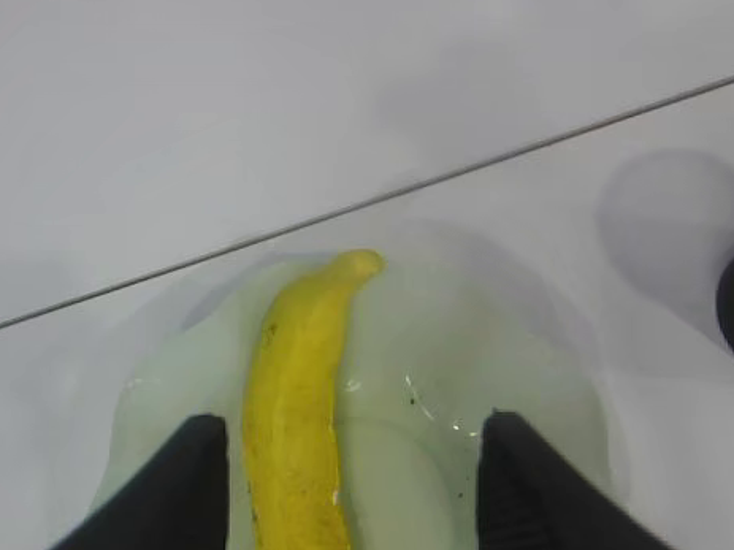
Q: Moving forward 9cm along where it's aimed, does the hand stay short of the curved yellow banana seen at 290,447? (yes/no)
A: Yes
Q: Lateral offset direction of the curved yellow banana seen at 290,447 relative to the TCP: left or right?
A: My answer: left.
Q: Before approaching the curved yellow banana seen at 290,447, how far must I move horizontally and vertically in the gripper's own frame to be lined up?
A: Go 2.3cm left and 11.4cm down.
